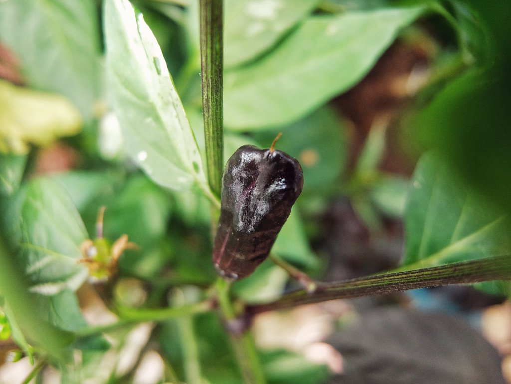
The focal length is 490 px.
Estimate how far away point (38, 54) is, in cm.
12.1
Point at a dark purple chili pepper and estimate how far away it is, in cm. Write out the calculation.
Pixel: (253, 208)
Endpoints: (229, 278), (279, 135)
Apparent size = √((279 - 229)² + (278 - 135)²) = 151 px
True size ≈ 2.1 cm
Distance from the camera = focal length · true size / apparent size = 490 · 2.1 / 151 = 6.8 cm
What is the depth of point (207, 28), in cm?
6.4
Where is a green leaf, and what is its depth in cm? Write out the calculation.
Pixel: (311, 66)
Endpoints: (225, 115), (421, 6)
Apparent size = √((421 - 225)² + (115 - 6)²) = 224 px
True size ≈ 5.0 cm
Distance from the camera = focal length · true size / apparent size = 490 · 5.0 / 224 = 10.9 cm
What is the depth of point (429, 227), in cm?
10.1
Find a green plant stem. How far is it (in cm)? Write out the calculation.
Pixel: (146, 316)
Endpoints: (76, 333), (211, 304)
Apparent size = √((211 - 76)² + (333 - 304)²) = 138 px
True size ≈ 2.9 cm
Distance from the camera = focal length · true size / apparent size = 490 · 2.9 / 138 = 10.3 cm
